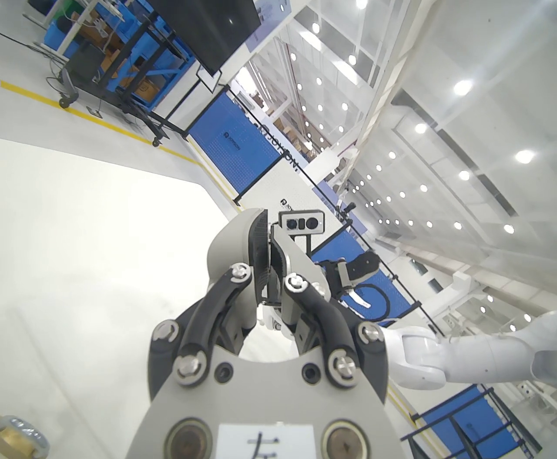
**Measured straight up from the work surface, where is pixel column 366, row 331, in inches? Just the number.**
10.2

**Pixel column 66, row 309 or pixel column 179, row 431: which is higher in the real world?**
pixel column 179, row 431

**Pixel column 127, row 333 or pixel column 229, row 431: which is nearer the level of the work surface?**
pixel column 127, row 333

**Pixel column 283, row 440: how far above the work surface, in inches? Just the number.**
9.2

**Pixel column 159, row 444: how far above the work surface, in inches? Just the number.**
8.3

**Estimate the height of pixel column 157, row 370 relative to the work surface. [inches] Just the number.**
8.0

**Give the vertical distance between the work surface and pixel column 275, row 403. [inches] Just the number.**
9.1

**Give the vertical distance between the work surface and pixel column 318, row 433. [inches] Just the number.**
9.4

